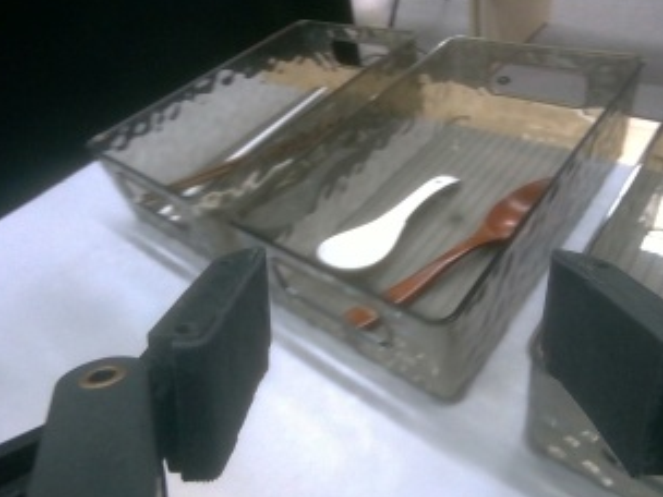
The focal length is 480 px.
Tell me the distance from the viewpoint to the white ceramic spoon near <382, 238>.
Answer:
32.6 cm
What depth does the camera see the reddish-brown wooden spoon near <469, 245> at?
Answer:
30.5 cm
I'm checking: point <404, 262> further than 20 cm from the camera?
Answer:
yes
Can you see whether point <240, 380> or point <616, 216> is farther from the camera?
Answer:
point <616, 216>
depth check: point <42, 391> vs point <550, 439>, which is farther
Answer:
point <42, 391>
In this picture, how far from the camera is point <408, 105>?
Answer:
37.8 cm
